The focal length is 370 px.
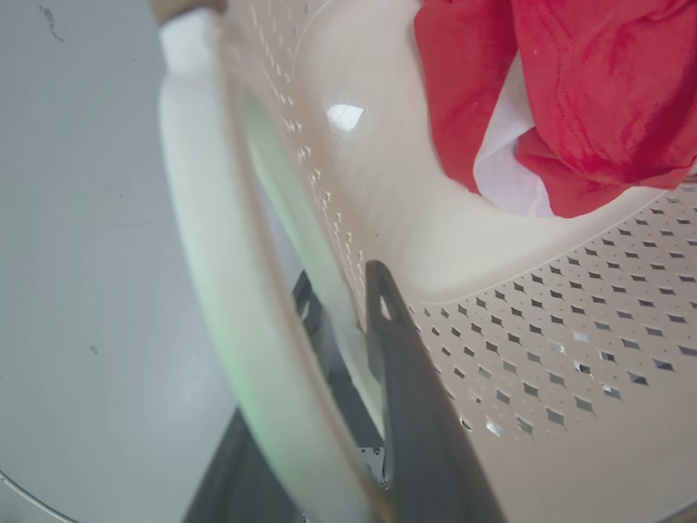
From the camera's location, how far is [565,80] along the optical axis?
185mm

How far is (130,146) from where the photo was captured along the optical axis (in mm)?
448

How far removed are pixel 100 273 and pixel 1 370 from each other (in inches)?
8.51

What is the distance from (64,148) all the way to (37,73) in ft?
0.293

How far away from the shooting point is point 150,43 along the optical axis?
416 millimetres

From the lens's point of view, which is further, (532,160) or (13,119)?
(13,119)

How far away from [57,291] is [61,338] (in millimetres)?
70

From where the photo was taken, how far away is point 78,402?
0.534 m

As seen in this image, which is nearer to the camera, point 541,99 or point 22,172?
point 541,99

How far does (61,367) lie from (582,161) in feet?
2.157

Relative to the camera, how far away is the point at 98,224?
0.472 metres

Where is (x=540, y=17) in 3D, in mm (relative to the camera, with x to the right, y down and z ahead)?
(94, -120, 172)

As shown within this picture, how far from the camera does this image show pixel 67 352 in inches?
20.38

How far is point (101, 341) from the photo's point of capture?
0.517 meters

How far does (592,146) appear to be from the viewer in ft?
0.666

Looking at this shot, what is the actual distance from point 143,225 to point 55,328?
20.0cm

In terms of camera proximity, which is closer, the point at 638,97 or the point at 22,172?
the point at 638,97

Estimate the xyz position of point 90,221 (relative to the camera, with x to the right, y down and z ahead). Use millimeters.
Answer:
(-330, -52, 471)

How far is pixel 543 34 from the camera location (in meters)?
0.175

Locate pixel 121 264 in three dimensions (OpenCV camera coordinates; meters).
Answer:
(-0.298, 0.003, 0.487)
